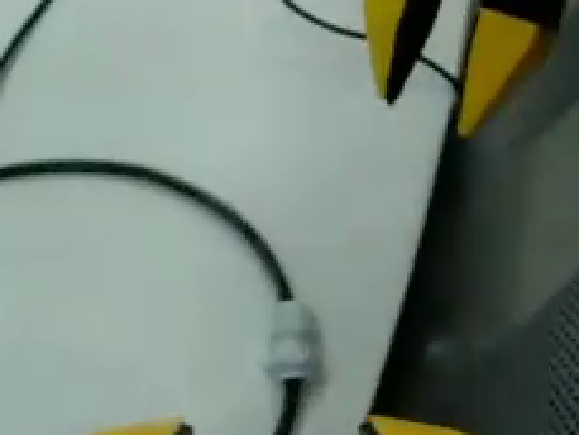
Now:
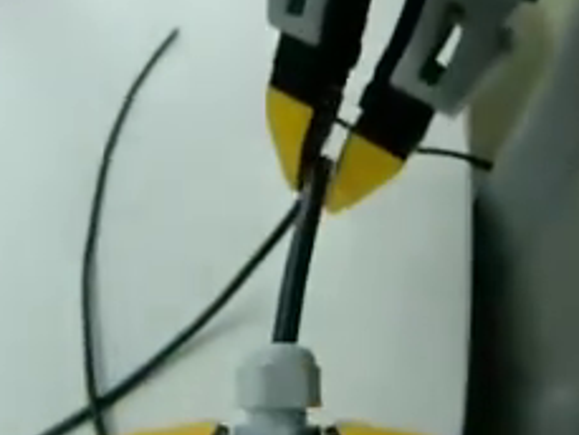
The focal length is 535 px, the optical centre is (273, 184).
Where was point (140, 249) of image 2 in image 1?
[88, 77]
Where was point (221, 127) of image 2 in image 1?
out of view
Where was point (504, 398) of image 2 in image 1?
[431, 329]
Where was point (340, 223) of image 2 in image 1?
[304, 102]
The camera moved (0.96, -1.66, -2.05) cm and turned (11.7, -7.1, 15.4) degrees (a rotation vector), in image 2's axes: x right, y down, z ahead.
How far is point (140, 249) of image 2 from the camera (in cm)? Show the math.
Same point in image 1: (88, 77)
Lens distortion: too large to triangulate
Depth ≈ 34.1 cm
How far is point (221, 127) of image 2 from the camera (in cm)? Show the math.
Same point in image 1: out of view, so can't triangulate
Depth ≈ 41.3 cm
